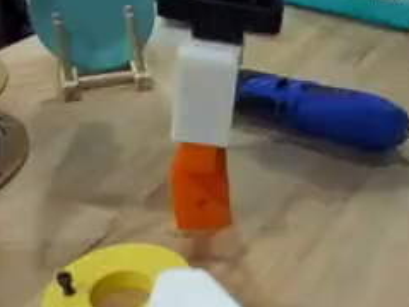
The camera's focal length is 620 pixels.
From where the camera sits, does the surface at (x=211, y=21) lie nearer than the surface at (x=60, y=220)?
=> yes
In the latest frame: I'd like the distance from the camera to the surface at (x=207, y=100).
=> approx. 36.2 centimetres
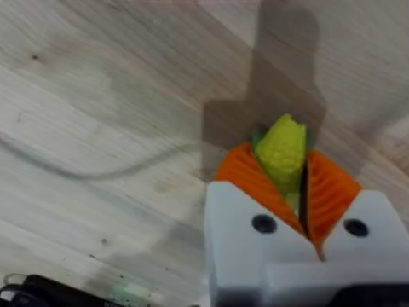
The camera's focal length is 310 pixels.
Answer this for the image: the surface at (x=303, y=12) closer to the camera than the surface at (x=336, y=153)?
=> yes
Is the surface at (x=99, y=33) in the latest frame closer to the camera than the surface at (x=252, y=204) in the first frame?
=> yes
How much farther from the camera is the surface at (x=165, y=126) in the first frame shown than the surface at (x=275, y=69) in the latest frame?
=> 40.7 centimetres
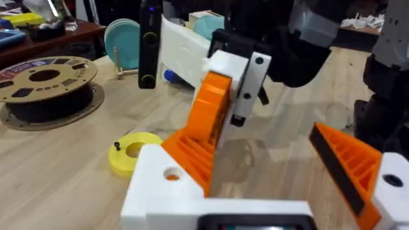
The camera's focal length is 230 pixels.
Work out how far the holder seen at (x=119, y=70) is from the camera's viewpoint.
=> approx. 61.6 centimetres
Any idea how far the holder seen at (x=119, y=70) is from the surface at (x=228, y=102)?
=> approx. 49.3 centimetres
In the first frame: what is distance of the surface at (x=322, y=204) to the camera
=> approx. 46.1 centimetres
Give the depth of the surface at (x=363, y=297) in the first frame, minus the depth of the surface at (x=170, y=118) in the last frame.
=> -9.8 centimetres
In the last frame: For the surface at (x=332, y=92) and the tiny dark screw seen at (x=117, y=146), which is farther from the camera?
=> the surface at (x=332, y=92)
